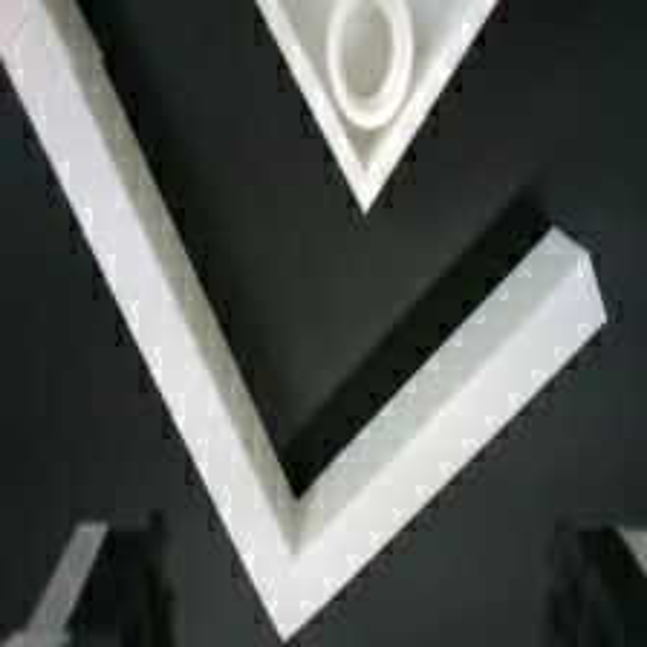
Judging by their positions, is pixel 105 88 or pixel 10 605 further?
pixel 10 605

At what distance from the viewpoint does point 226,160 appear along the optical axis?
0.682 feet

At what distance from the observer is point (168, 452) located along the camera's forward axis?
0.763 feet

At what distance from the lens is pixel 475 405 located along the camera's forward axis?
8.07 inches

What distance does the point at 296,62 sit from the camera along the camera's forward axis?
0.573 feet

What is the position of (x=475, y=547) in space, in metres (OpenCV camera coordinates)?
(0.080, 0.070, 0.250)

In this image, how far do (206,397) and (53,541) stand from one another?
0.108 meters

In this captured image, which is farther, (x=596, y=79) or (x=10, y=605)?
(x=10, y=605)

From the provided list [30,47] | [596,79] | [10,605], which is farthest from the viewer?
[10,605]

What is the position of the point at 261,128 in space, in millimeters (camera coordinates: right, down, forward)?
(-30, -48, 206)

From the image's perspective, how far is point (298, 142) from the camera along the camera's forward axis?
0.208 meters

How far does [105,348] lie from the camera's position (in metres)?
0.221

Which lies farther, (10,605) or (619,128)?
(10,605)

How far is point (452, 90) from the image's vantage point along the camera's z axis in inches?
8.12

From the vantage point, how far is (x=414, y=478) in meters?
0.210

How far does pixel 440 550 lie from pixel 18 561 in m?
0.224

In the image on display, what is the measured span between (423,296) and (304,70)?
0.286 feet

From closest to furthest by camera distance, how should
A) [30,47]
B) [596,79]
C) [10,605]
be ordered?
[30,47] < [596,79] < [10,605]

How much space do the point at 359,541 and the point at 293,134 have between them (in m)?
0.111

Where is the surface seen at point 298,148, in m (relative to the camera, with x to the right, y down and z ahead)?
(-0.013, -0.044, 0.208)

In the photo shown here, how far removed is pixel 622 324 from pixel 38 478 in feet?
0.976

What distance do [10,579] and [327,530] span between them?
0.172m

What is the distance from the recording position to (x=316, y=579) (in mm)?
219
